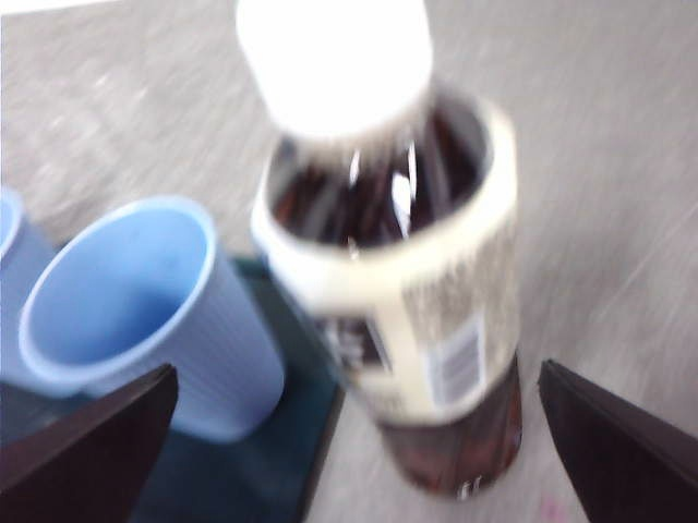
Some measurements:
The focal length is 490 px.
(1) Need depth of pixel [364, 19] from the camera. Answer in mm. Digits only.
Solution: 82
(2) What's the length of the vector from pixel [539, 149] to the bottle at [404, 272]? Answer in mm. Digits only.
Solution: 275
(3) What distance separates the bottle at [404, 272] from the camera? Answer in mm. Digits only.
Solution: 90
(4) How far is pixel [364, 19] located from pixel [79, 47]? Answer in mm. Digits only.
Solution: 684
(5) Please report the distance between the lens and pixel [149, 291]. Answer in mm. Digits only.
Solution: 247
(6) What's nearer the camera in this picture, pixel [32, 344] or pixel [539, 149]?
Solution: pixel [32, 344]
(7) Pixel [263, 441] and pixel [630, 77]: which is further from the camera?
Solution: pixel [630, 77]
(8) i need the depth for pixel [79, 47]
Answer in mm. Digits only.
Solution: 621
